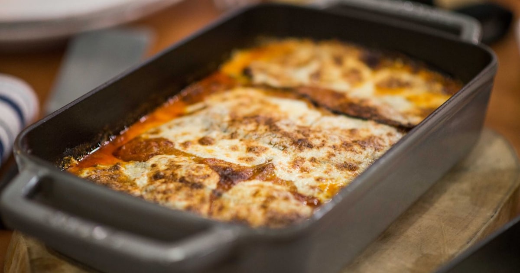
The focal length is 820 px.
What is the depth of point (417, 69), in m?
0.652
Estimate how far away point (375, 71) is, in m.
0.656
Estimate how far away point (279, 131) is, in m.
0.565
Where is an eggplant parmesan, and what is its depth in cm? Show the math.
Position in the image: (270, 132)
Endpoints: (73, 173), (450, 79)
Size in the image = √((450 - 73)² + (173 - 79)²) = 389 px
True size ≈ 27.0 cm
Depth = focal length × true size / size in the image = 820 × 27.0 / 389 = 56.9 cm
